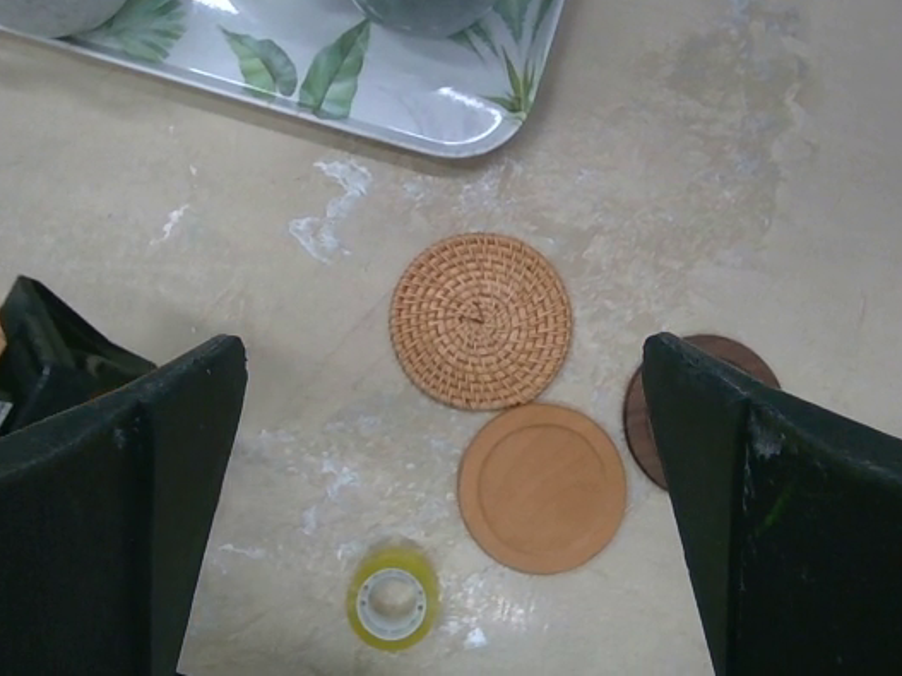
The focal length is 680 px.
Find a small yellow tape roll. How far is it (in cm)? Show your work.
Location: (399, 569)
Edge pixels: (348, 598), (439, 598)
Size in the image = 439 - 348 = 91 px
True size ≈ 4.7 cm
Depth = focal length * true size / size in the image = 680 * 4.7 / 91 = 35.1 cm
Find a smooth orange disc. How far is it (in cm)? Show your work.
Location: (541, 471)
Edge pixels: (542, 404), (542, 572)
Size in the image = 572 - 404 = 168 px
True size ≈ 8.9 cm
Depth = focal length * true size / size in the image = 680 * 8.9 / 168 = 36.0 cm
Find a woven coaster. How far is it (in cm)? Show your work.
Location: (480, 307)
Edge pixels: (391, 322), (570, 322)
Size in the image = 570 - 391 = 179 px
True size ≈ 9.9 cm
Depth = focal length * true size / size in the image = 680 * 9.9 / 179 = 37.6 cm
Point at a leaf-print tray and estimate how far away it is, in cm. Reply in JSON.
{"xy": [278, 41], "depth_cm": 38.2}
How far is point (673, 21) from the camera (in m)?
0.392
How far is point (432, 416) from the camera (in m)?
0.370
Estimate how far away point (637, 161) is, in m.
0.384
